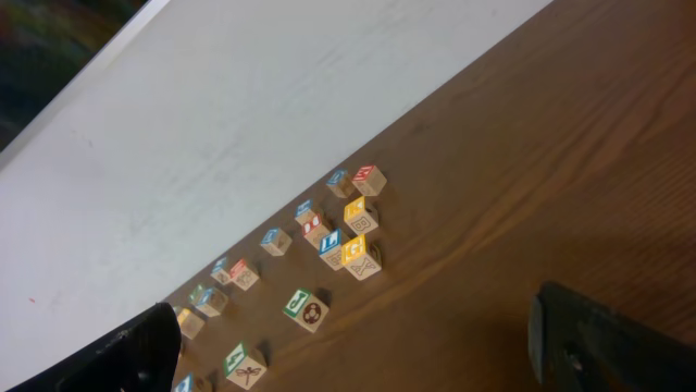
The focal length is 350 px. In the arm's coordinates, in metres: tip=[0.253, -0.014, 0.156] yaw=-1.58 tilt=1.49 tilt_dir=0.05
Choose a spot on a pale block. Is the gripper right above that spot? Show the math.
Pale block: at (361, 257)
Where the gripper would land: below the image
Offset right in the image ≈ -0.079 m
Offset up in the image ≈ 0.208 m
Image right, in the arm's axes = (cos(yaw), sin(yaw)) = (cos(-1.58), sin(-1.58)) = (-0.009, -1.000)
Image up, in the arm's axes = (-sin(yaw), cos(yaw)) = (1.000, -0.009)
Move = offset right · image right + offset up · image up = -0.079 · (-0.009, -1.000) + 0.208 · (1.000, -0.009) = (0.209, 0.077) m
Goal = tip + move = (0.253, -0.014) + (0.209, 0.077) = (0.462, 0.063) m
Length of the move = √(0.209² + 0.077²) = 0.223 m
Lined up (within 0.02 m)? 0.223 ≥ 0.02, so no
